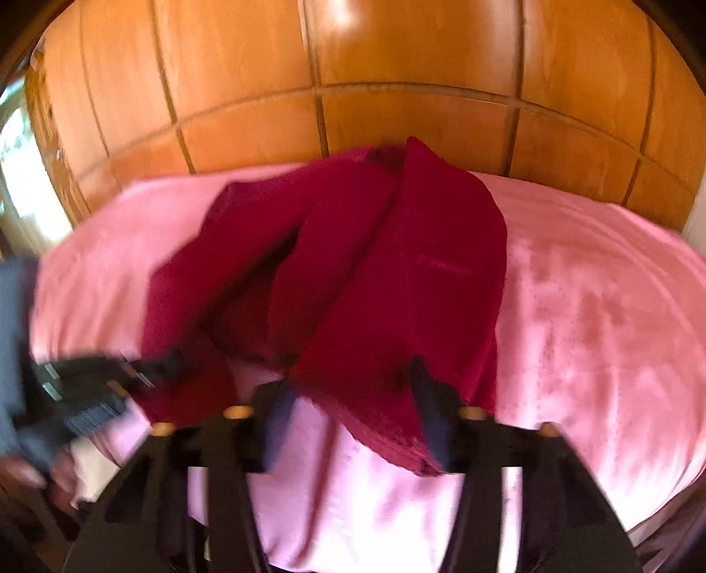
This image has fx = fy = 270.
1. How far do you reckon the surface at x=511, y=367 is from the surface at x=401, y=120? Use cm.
It comes to 46.1 centimetres.
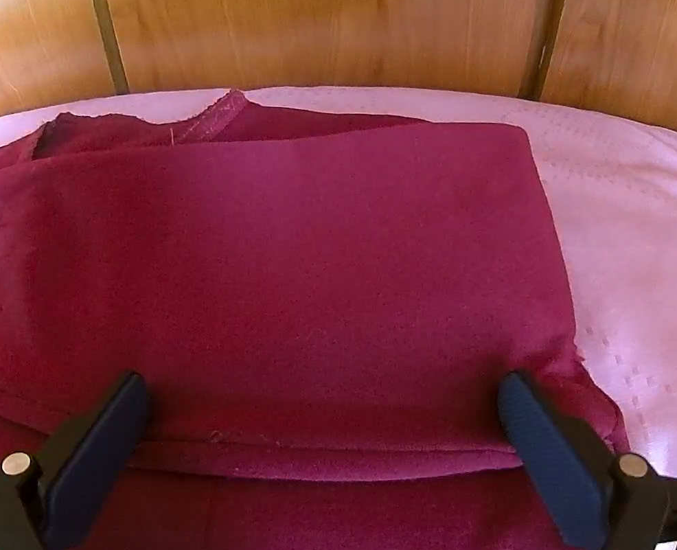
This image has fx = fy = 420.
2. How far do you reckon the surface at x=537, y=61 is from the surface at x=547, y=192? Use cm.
It comes to 18.7 centimetres.
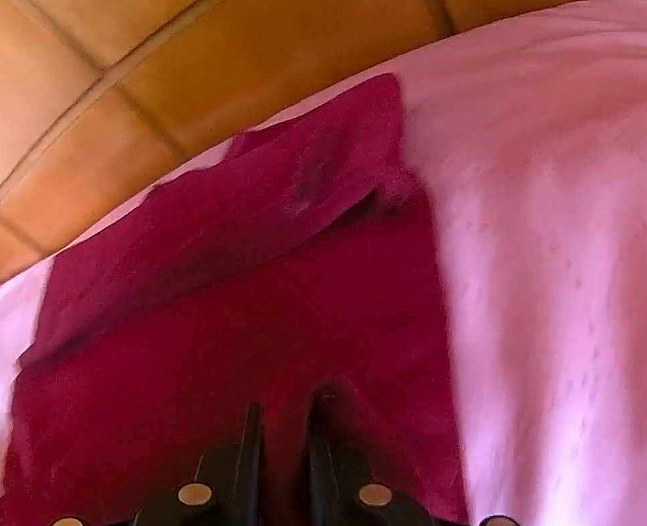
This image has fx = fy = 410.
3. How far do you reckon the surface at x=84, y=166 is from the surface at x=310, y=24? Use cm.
It comes to 38.9 centimetres.
